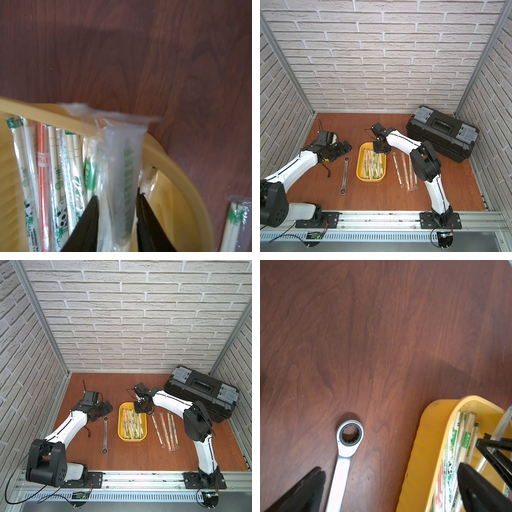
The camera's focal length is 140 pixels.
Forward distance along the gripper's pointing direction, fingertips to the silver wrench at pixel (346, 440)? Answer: 6.2 centimetres
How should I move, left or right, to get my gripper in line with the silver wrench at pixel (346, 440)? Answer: Left
